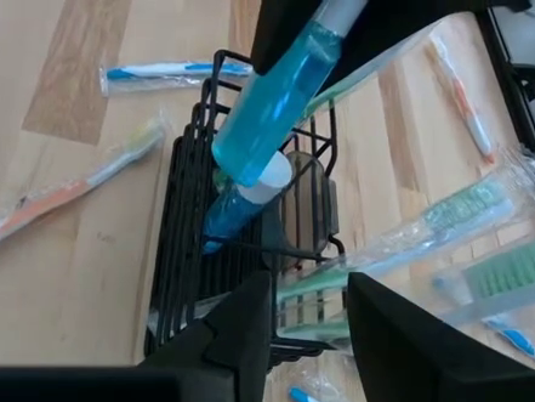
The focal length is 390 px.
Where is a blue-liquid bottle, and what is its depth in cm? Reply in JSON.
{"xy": [240, 202], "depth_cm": 20.1}
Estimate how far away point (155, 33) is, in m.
0.33
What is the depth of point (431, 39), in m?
0.53
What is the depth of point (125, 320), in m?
0.23
